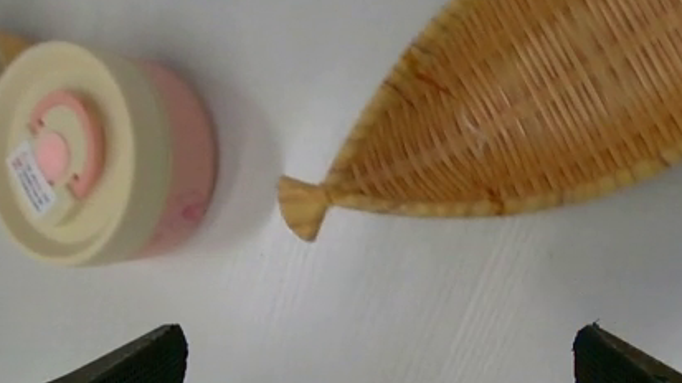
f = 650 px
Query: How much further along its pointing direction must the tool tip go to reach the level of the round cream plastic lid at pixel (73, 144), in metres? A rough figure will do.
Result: 0.17 m
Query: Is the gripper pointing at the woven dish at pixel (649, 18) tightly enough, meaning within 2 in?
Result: no
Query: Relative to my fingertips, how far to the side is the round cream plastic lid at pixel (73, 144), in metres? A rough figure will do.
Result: left 0.15 m
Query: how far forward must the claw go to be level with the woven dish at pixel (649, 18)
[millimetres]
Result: 143 mm
